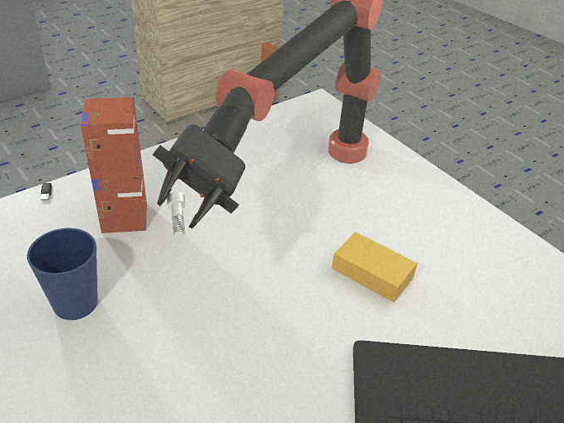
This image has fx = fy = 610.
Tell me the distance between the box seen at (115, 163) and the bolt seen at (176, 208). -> approximately 27.8 centimetres
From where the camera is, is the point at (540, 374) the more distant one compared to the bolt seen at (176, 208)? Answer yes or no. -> yes
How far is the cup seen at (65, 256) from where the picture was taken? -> approximately 81.3 centimetres
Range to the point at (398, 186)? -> approximately 106.2 centimetres
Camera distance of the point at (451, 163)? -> approximately 232.0 centimetres
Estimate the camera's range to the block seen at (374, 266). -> approximately 86.6 centimetres
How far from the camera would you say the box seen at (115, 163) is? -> approximately 85.3 centimetres
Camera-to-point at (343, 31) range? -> approximately 86.6 centimetres
